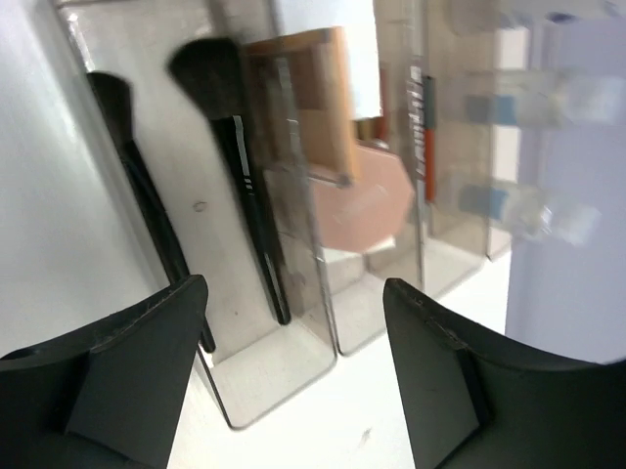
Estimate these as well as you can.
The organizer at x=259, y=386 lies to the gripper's left.
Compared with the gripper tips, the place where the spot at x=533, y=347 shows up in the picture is lower.
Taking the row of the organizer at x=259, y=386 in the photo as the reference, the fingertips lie above it.
